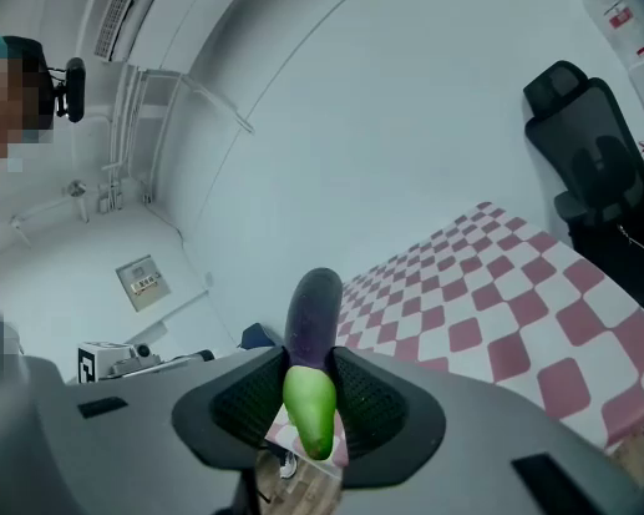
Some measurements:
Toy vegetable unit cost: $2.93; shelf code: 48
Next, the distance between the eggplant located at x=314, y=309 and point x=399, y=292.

2 feet or so.

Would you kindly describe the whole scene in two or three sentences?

A wide-angle view shows a gripper holding a dark purple eggplant with a green end. Behind it are a pink and white checkered surface and a black mesh office chair against a white wall. Pipes run along the upper left part of the room, and the view is tilted.

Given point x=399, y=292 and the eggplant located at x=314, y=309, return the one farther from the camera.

Point x=399, y=292, I'd say.

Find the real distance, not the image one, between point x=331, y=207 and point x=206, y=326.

Straight line: 6 feet.

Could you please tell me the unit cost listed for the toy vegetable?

The listed unit cost is $2.93.

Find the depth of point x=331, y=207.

Its depth is about 4 feet.

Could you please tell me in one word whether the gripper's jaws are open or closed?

Closed

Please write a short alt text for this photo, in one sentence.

A gripper holds a purple and green toy eggplant in a white room with a checkered surface.

